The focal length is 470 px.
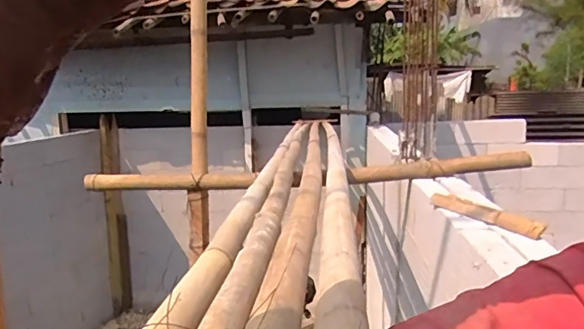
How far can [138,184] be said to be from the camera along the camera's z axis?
1.762 meters

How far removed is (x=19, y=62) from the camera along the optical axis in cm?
26.6

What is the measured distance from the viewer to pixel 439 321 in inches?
22.27

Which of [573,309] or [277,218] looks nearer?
[573,309]

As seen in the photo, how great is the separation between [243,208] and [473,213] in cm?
57.4

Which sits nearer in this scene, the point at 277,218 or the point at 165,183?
the point at 277,218

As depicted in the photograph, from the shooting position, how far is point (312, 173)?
1.345m

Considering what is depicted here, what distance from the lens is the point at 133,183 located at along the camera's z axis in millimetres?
1767

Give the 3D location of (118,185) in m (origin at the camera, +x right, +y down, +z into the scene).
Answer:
(-0.658, 0.079, 1.793)

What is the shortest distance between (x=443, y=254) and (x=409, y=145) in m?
0.928

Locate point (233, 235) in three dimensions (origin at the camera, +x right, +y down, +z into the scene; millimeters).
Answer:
(-104, 125, 836)

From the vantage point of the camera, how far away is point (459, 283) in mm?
1050

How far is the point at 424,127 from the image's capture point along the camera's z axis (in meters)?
2.090

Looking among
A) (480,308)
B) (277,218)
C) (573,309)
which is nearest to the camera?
(573,309)

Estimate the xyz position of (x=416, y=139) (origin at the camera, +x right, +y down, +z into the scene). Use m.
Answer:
(0.548, -0.112, 2.085)

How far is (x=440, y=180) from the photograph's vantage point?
1688 millimetres

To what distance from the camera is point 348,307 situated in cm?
49.5

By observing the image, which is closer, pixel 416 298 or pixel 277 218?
pixel 277 218

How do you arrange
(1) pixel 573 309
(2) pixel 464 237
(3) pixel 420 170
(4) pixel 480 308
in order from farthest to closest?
(3) pixel 420 170
(2) pixel 464 237
(4) pixel 480 308
(1) pixel 573 309

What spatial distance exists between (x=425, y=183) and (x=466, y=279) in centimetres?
73.2

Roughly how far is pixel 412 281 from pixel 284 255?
1428 mm

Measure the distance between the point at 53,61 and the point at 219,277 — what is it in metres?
0.471

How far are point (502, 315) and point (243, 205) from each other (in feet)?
2.080
